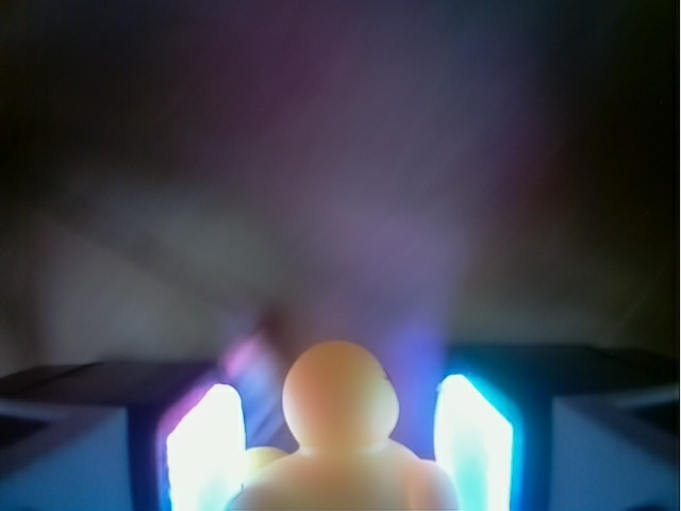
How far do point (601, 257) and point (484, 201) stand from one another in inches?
1.13

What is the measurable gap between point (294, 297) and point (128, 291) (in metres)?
0.039

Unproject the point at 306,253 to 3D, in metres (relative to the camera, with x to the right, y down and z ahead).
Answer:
(-0.004, -0.001, 0.077)

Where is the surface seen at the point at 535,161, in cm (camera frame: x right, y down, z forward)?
(4.6, -2.2, 7.4)

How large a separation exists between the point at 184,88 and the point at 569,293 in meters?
0.098

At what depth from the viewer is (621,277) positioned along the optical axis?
0.072m

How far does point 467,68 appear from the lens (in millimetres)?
76

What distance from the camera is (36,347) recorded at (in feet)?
0.262

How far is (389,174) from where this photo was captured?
76 millimetres

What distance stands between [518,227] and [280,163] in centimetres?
5.4

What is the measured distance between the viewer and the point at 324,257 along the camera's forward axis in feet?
0.251

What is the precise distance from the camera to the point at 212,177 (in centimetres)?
7.9

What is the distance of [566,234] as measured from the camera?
0.241ft

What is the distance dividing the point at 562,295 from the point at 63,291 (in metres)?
0.114

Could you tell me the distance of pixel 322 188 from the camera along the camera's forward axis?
77 mm

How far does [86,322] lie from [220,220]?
4.0 centimetres

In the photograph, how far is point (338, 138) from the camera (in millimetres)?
77

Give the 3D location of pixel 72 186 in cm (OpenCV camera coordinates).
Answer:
(-6.0, -1.8, 8.1)
